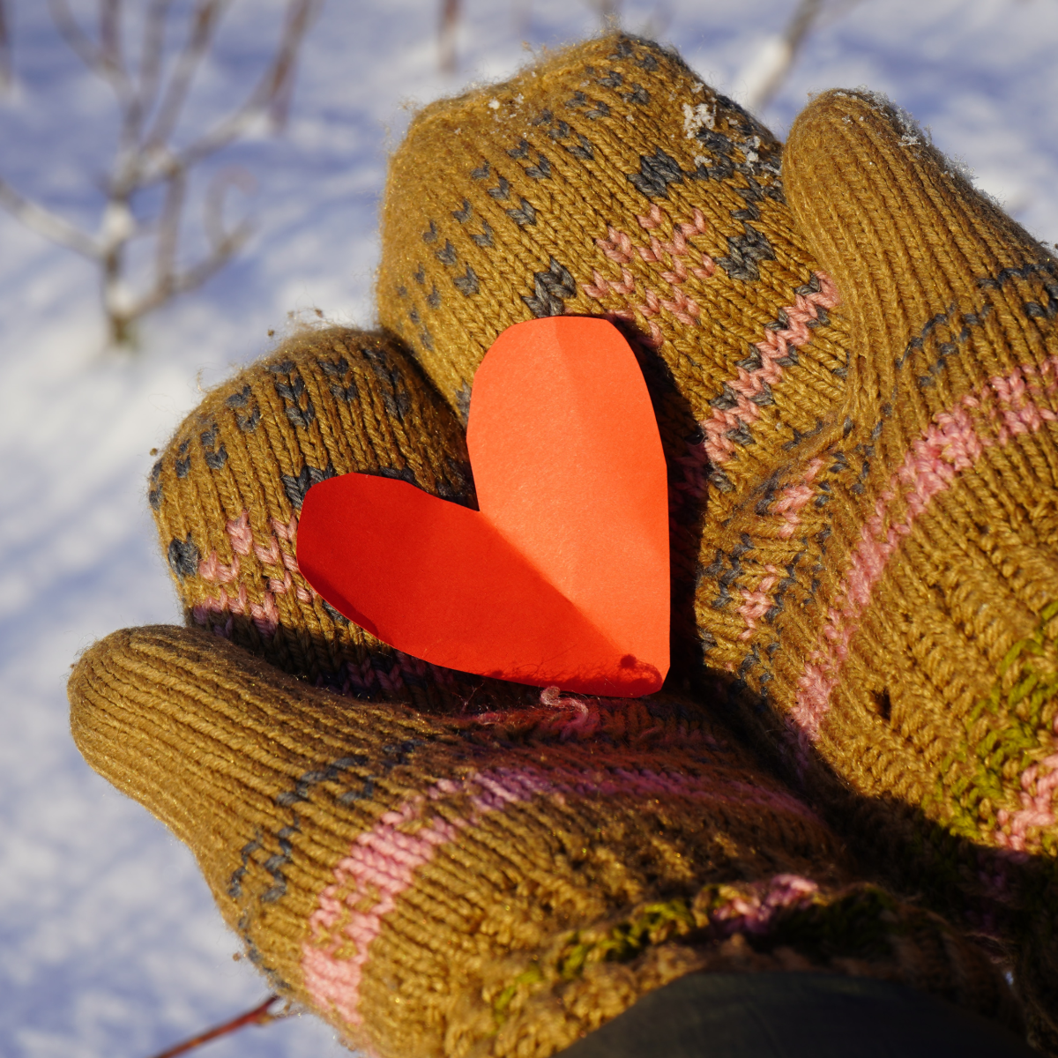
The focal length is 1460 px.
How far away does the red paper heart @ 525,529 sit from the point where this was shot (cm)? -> 29.4 cm
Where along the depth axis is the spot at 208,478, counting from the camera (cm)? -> 30.2 cm
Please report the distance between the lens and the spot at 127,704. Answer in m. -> 0.276 m
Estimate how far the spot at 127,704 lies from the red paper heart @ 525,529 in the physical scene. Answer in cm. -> 8.4 cm
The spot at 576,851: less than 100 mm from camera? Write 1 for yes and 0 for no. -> 0
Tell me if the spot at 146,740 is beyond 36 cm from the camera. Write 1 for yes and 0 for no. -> 0
